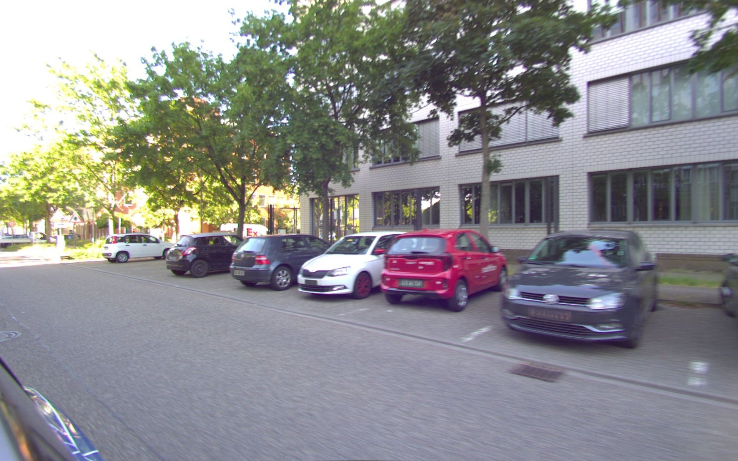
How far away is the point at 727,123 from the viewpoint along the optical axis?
12451 mm

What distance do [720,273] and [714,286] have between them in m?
2.69

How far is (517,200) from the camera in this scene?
20813 mm

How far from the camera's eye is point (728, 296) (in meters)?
7.37

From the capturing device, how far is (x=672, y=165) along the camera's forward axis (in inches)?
529

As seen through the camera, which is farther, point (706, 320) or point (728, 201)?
point (728, 201)

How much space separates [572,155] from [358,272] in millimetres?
11748

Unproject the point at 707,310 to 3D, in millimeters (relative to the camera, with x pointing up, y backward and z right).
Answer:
(-1376, -6691, 6014)

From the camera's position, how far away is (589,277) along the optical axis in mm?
4889

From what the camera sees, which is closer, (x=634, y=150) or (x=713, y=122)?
(x=713, y=122)

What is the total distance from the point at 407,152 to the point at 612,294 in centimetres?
1372

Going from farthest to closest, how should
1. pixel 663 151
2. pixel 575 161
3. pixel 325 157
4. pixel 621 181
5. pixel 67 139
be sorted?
pixel 67 139, pixel 621 181, pixel 575 161, pixel 663 151, pixel 325 157

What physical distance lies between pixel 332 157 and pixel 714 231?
12884 mm

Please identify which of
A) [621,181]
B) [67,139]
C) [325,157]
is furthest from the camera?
[67,139]

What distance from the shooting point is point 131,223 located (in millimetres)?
51816

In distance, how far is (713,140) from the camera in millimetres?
12650

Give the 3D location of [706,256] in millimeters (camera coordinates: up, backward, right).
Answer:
(-712, -10436, 9347)

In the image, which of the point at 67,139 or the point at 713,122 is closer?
the point at 713,122

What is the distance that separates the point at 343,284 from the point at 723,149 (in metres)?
13.4

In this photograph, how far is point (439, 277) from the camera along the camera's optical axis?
22.3 ft

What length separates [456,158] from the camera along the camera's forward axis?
18877 mm

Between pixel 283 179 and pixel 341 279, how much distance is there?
22.9ft

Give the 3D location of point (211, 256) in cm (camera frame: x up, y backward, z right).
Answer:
(-92, -1333, -528)
